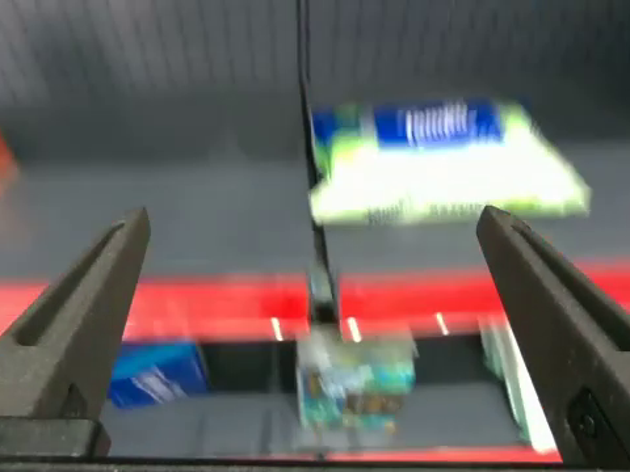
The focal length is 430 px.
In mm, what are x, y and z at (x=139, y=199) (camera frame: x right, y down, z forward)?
(-152, -31, 362)

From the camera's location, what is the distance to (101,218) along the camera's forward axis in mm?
347

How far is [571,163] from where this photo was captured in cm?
39.9

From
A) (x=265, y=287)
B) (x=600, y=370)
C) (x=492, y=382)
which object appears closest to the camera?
(x=600, y=370)

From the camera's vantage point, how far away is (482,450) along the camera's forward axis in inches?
23.92

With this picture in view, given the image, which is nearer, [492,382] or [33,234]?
[33,234]

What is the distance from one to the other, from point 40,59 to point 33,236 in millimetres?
259

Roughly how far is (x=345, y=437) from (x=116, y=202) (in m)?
0.45

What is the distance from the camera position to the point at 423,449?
60.3 centimetres

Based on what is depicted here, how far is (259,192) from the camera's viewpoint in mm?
369

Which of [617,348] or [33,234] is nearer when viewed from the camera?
[617,348]

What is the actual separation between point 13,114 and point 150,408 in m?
0.44

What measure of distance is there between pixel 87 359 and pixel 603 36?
1.977ft

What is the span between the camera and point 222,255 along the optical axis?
32.2 cm

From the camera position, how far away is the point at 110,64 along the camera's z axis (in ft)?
1.56

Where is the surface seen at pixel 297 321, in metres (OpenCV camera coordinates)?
(-0.014, 0.064, 0.323)

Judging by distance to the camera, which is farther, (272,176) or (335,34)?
(335,34)

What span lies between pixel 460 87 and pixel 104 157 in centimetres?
38.5

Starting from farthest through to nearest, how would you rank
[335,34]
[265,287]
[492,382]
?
[492,382], [335,34], [265,287]

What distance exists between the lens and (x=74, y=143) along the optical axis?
42.6cm

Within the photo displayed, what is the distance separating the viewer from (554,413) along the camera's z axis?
0.09 m

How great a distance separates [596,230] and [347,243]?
7.40 inches

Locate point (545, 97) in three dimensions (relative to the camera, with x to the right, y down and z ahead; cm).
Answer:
(23.7, -14.4, 46.9)
